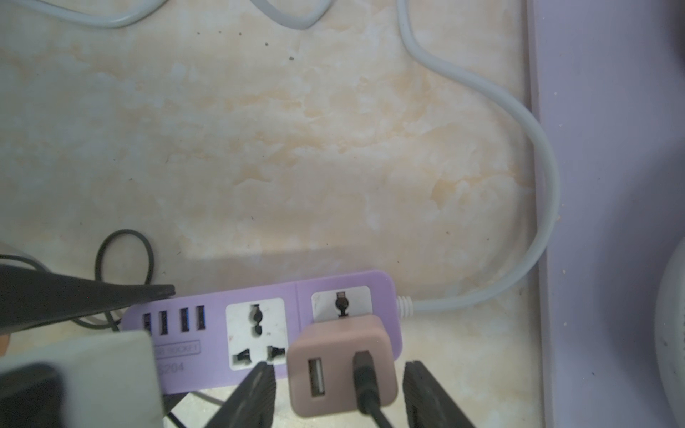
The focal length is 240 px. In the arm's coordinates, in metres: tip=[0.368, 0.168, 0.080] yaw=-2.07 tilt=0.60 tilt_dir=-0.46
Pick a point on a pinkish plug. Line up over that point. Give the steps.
Pinkish plug: at (339, 339)
Going straight down, the gripper lands at: (340, 357)
Error right in the picture ≈ 0.000 m
Error up in the picture ≈ 0.007 m
Picture right, in the arm's axes = (cos(yaw), sin(yaw)) = (cos(-2.07), sin(-2.07)) = (-0.479, -0.878)
Picture up, in the arm's axes = (-sin(yaw), cos(yaw)) = (0.878, -0.479)
Move = error right × picture right + error up × picture up = 0.000 × (-0.479, -0.878) + 0.007 × (0.878, -0.479) = (0.006, -0.003) m
New position = tip + move = (0.368, 0.168) + (0.006, -0.003) = (0.374, 0.165) m
Length of the move = √(0.006² + (-0.003)²) = 0.007 m
Lined up before the move (within 0.02 m)? 0.007 < 0.02, so yes
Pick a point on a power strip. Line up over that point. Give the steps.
Power strip: at (294, 307)
Going straight down, the gripper lands at: (340, 357)
Error right in the picture ≈ -0.025 m
Error up in the picture ≈ 0.011 m
Picture right, in the arm's axes = (cos(yaw), sin(yaw)) = (cos(-2.07), sin(-2.07)) = (-0.479, -0.878)
Picture up, in the arm's axes = (-sin(yaw), cos(yaw)) = (0.878, -0.479)
Move = error right × picture right + error up × picture up = -0.025 × (-0.479, -0.878) + 0.011 × (0.878, -0.479) = (0.022, 0.017) m
New position = tip + move = (0.368, 0.168) + (0.022, 0.017) = (0.390, 0.185) m
Length of the move = √(0.022² + 0.017²) = 0.028 m
Lined up before the move (within 0.02 m)? 0.028 ≥ 0.02, so no
